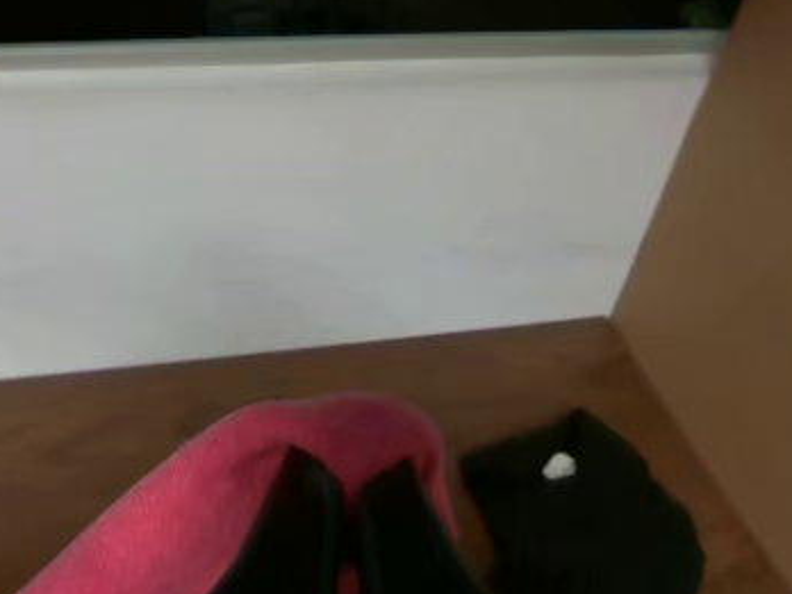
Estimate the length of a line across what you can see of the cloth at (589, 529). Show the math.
Physical span ~ 17.9 cm
Edge pixels: (493, 567), (671, 497)
Apparent span = sqrt((671 - 493)**2 + (567 - 497)**2) = 191 px
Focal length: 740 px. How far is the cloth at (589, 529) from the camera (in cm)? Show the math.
Distance from the camera = focal length * physical span / apparent span = 740 * 17.9 / 191 = 69.4 cm
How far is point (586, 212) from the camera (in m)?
0.851
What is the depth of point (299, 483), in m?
0.075
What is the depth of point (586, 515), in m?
0.667
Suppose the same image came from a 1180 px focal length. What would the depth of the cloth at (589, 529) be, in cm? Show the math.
Distance from the camera = focal length * physical span / apparent span = 1180 * 17.9 / 191 = 110.6 cm
